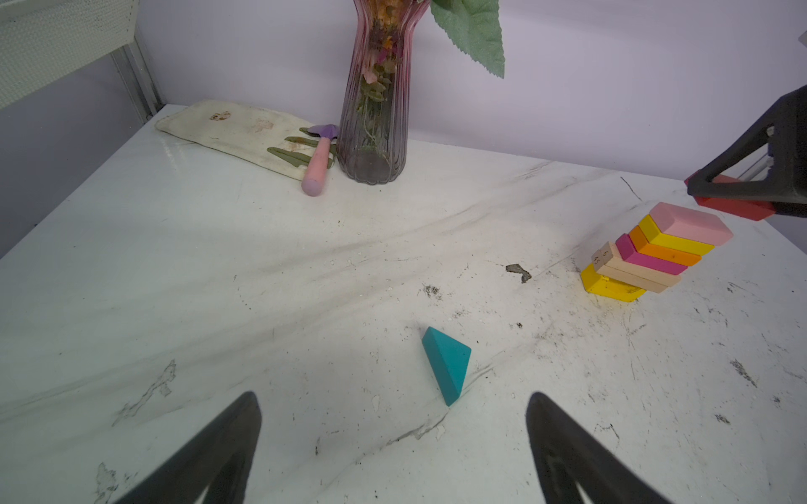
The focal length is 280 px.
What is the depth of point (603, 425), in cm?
25.2
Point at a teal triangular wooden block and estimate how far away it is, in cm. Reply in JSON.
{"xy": [447, 352], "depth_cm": 24.1}
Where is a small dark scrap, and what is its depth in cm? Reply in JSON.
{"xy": [514, 268], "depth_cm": 35.7}
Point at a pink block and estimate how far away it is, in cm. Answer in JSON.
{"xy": [631, 256], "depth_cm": 30.1}
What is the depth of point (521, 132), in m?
0.540
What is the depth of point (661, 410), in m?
0.270
